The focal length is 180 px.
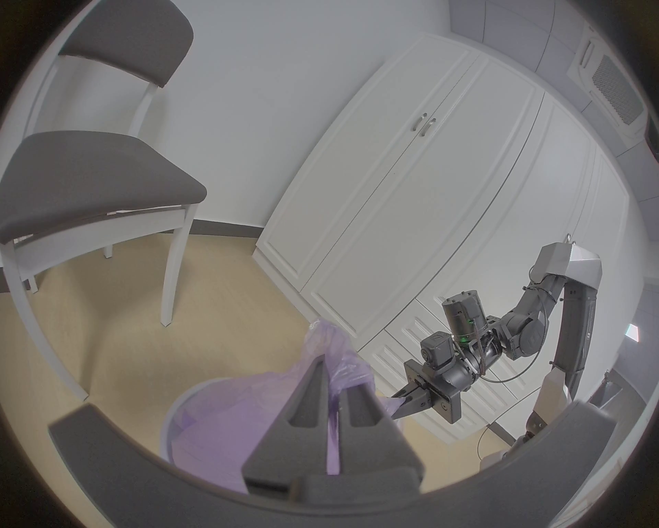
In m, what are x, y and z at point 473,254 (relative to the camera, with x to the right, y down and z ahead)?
(0.539, -0.041, 0.549)

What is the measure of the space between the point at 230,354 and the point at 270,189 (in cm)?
94.7

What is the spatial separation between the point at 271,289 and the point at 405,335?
2.222 ft

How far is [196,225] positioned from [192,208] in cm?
67.0

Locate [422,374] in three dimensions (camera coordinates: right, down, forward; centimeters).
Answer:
(11.9, 14.0, 19.0)

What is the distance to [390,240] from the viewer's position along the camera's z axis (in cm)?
68.3

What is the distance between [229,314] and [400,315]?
26.51 inches

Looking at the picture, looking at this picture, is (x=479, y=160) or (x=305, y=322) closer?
(x=479, y=160)

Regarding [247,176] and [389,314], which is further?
[247,176]

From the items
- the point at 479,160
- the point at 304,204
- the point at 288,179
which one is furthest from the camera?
the point at 288,179

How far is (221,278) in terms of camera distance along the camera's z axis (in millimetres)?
732

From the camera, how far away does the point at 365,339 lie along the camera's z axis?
0.75 metres

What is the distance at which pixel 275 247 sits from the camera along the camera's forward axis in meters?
0.93

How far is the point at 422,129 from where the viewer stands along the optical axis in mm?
580

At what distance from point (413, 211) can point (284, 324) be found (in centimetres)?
72.2

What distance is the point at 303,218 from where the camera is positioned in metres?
0.84

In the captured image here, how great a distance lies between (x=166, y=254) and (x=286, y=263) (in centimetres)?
56.9

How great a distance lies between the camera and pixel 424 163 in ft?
1.97

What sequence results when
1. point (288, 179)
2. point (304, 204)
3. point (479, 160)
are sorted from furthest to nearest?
point (288, 179) > point (304, 204) > point (479, 160)

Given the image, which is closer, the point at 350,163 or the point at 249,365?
the point at 249,365

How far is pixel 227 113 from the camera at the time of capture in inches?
21.16

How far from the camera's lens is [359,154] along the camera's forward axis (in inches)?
27.82

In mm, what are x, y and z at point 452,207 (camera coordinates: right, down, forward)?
(469, -220, 571)
